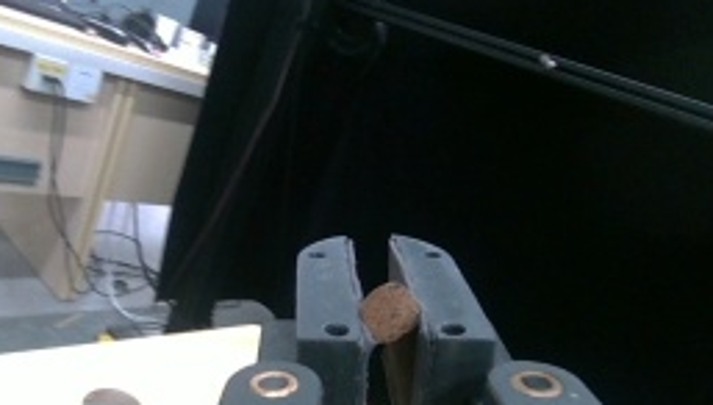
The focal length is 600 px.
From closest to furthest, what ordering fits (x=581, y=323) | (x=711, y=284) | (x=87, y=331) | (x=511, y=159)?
(x=711, y=284) → (x=581, y=323) → (x=511, y=159) → (x=87, y=331)

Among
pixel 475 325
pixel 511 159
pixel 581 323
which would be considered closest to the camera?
pixel 475 325

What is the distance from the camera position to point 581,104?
1220 millimetres

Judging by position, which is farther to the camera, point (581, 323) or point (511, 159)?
point (511, 159)

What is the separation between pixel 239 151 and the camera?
4.972 ft

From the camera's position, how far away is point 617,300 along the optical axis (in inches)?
45.37

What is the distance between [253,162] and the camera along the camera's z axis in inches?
60.15

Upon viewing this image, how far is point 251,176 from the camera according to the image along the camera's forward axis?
1.539 metres

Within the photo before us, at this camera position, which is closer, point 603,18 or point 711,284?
point 711,284

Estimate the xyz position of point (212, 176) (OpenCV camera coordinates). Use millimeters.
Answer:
(-375, -67, 1543)

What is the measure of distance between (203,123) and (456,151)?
612 millimetres

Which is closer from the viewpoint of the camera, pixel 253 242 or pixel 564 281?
pixel 564 281

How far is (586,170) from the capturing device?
1209 mm

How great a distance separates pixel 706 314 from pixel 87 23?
1561 millimetres

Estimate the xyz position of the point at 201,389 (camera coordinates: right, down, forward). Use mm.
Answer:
(-139, 168, 517)

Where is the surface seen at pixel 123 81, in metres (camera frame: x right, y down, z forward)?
(-0.605, -0.311, 1.545)

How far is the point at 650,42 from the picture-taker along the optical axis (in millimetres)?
1143

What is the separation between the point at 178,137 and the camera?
173.6cm

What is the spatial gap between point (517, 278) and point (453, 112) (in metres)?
0.402

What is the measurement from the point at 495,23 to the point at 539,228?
44.4 cm

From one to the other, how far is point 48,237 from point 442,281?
186.8 cm

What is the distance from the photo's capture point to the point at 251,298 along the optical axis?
172.4 centimetres

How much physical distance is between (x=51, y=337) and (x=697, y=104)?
4.982ft
